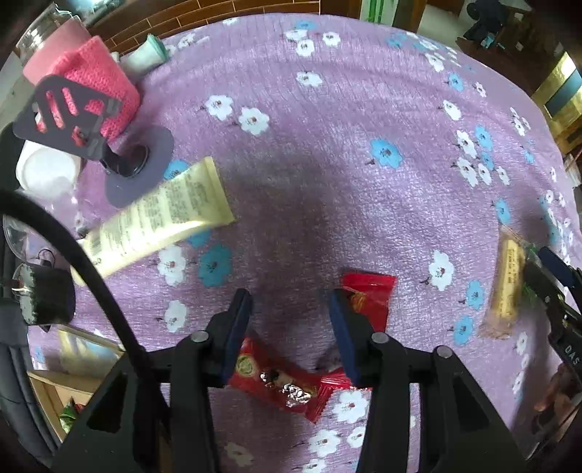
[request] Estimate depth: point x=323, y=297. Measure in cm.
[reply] 12.7
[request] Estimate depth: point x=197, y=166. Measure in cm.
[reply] 13.8
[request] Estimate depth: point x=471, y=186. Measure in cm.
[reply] 13.6
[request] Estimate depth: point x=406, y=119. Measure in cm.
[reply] 14.4
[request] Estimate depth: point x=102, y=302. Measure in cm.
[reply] 4.5
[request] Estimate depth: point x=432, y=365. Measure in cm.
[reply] 6.0
